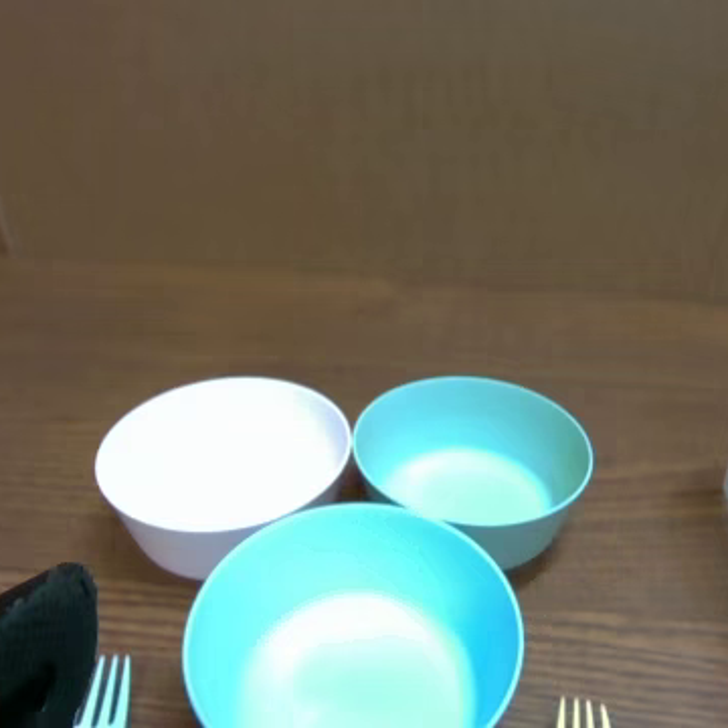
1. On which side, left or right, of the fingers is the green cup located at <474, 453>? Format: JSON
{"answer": "right"}
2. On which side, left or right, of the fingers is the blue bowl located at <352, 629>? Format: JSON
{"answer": "left"}
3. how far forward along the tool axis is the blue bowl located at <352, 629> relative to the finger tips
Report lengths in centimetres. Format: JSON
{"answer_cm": 13.0}
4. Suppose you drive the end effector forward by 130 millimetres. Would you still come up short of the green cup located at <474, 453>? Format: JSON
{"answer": true}
